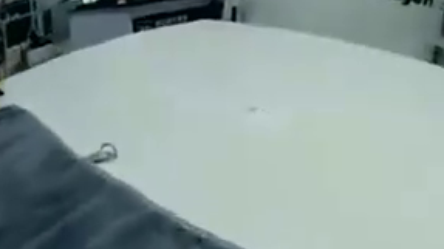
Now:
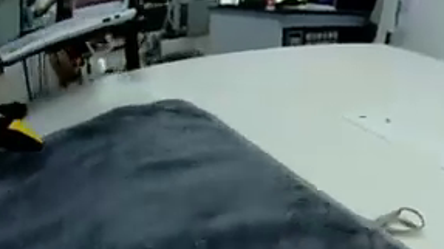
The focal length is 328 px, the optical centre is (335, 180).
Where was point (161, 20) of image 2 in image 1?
[26, 31]
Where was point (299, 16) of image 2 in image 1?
[149, 5]
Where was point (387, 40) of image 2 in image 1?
[233, 15]
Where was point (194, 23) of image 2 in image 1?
[57, 28]
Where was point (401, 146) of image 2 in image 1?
[159, 96]
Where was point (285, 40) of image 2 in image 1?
[136, 31]
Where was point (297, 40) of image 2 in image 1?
[147, 29]
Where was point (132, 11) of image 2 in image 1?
out of view
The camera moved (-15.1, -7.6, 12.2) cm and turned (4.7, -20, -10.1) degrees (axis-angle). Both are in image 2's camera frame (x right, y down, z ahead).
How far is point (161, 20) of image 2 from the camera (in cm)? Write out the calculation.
In image 1: (26, 31)
Lens distortion: too large to triangulate
Depth ≈ 375.1 cm
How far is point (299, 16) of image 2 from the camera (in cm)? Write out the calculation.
In image 1: (149, 5)
Lens distortion: too large to triangulate
Depth ≈ 211.4 cm
